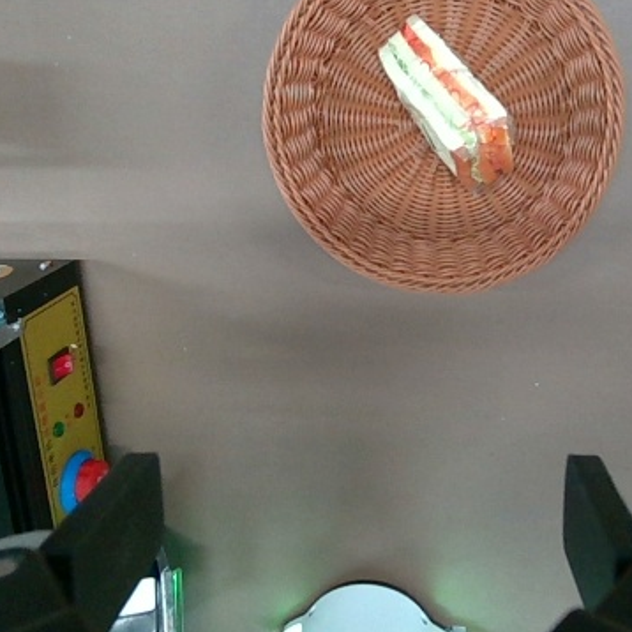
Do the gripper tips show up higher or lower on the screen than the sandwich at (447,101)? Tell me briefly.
The gripper tips are lower in the photo.
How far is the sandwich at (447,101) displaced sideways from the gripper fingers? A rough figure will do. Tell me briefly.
For the sandwich at (447,101): 3cm to the right.
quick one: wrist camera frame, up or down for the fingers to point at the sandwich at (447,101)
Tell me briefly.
Needs to go up.
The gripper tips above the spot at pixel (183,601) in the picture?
Yes.
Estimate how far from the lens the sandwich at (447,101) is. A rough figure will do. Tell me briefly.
I'd estimate 50cm.
